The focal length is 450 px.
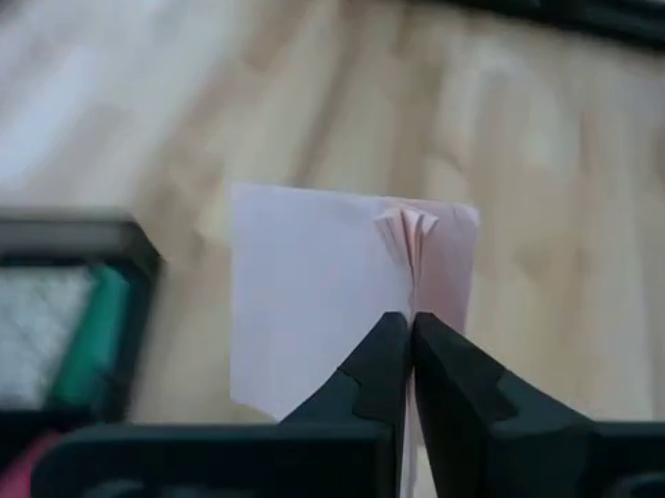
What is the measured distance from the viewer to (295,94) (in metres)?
0.399

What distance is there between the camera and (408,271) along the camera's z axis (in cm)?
11.8

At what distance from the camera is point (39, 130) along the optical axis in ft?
1.226

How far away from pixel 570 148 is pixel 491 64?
11.8 centimetres

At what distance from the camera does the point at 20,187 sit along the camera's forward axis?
34.9 centimetres

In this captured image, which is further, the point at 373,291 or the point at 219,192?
the point at 219,192

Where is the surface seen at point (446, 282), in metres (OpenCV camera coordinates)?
(0.030, 0.009, 0.116)

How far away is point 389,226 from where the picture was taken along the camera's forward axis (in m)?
0.120

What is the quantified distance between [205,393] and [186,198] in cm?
14.8

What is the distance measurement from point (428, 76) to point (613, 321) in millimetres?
268

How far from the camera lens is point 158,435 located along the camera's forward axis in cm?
3.6

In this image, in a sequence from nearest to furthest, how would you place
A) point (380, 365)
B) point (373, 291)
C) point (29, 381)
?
point (380, 365), point (373, 291), point (29, 381)

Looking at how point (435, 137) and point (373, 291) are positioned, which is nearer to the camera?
point (373, 291)

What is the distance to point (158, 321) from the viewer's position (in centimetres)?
29.9

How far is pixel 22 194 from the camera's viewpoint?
346mm

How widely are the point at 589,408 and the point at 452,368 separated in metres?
0.261

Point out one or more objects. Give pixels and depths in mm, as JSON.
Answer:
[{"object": "organizer", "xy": [4, 318], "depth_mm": 282}]

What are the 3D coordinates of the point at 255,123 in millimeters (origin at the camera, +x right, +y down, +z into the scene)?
(-63, -105, 381)
